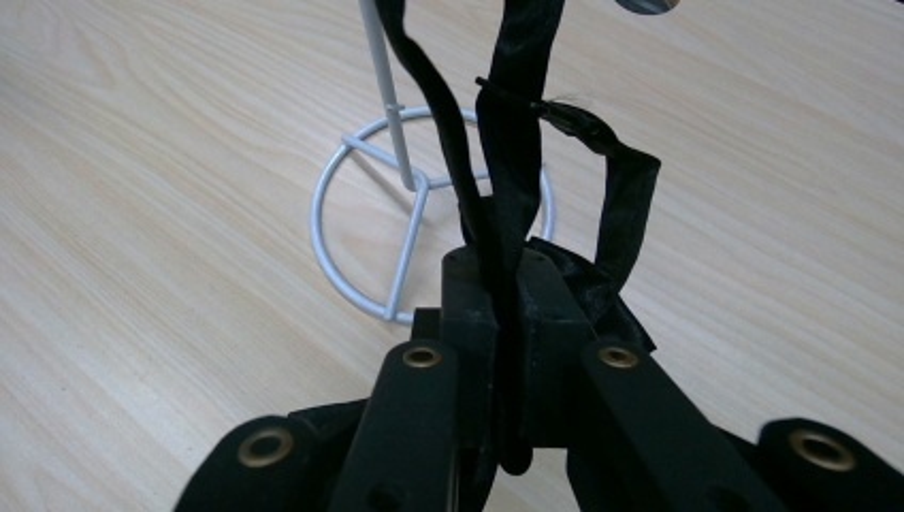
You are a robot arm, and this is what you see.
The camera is 23.4 cm above the tabletop.
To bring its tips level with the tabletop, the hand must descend 12.7 cm.
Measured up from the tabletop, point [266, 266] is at 0.0 cm.
